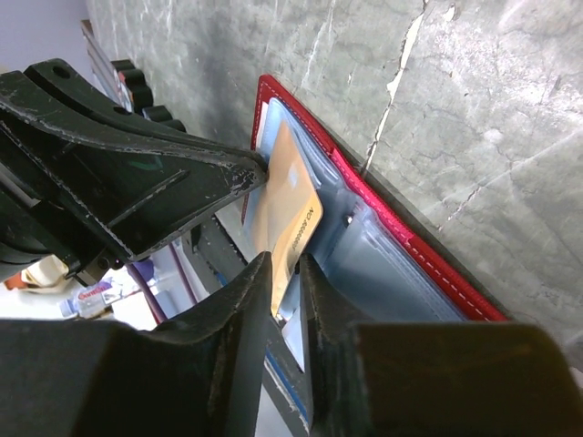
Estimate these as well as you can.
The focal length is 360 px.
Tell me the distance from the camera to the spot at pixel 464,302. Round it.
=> about 11 cm
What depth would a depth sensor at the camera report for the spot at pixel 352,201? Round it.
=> about 13 cm
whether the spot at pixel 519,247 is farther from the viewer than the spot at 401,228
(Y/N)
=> N
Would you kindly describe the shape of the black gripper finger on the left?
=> It is a long, tapering shape with an open gap in its frame, narrowing to a rounded tip.
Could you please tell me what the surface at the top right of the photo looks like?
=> It is a grey, worn surface with cracks running across it.
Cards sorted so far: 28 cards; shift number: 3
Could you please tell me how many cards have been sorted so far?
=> 28 cards
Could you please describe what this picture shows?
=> A black robotic gripper is reaching into an open, red-edged item with pale blue sleeves and a tan piece inside, resting on a cracked grey surface.
